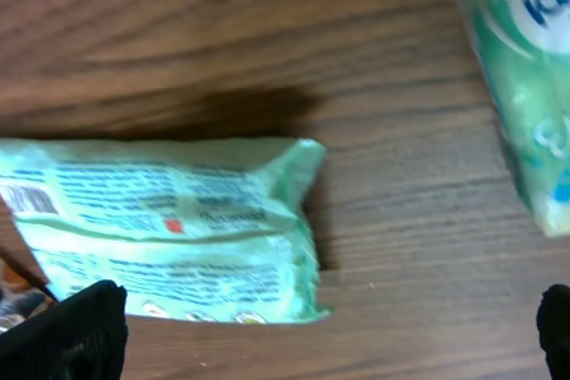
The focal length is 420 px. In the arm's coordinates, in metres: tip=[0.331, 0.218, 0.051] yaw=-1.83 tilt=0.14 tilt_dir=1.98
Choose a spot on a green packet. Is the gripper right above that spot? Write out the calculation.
Green packet: at (168, 217)
Going straight down, the gripper lands at: (360, 171)
Offset right in the picture ≈ -0.059 m
Offset up in the picture ≈ -0.006 m
Picture right, in the arm's axes = (cos(yaw), sin(yaw)) = (cos(-1.83), sin(-1.83)) = (-0.256, -0.967)
Picture up, in the arm's axes = (-sin(yaw), cos(yaw)) = (0.967, -0.256)
Move = offset right × picture right + offset up × picture up = -0.059 × (-0.256, -0.967) + (-0.006) × (0.967, -0.256) = (0.009, 0.059) m
Goal = tip + move = (0.331, 0.218) + (0.009, 0.059) = (0.340, 0.277) m
Distance to move = √(0.009² + 0.059²) = 0.060 m
Lined up (within 0.02 m)? 0.060 ≥ 0.02, so no
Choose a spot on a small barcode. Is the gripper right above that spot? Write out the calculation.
Small barcode: at (27, 198)
Going straight down, the gripper lands at: (360, 171)
Offset right in the picture ≈ -0.116 m
Offset up in the picture ≈ -0.008 m
Picture right, in the arm's axes = (cos(yaw), sin(yaw)) = (cos(-1.83), sin(-1.83)) = (-0.256, -0.967)
Picture up, in the arm's axes = (-sin(yaw), cos(yaw)) = (0.967, -0.256)
Move = offset right × picture right + offset up × picture up = -0.116 × (-0.256, -0.967) + (-0.008) × (0.967, -0.256) = (0.022, 0.114) m
Goal = tip + move = (0.331, 0.218) + (0.022, 0.114) = (0.353, 0.332) m
Distance to move = √(0.022² + 0.114²) = 0.116 m
Lined up (within 0.02 m)? 0.116 ≥ 0.02, so no
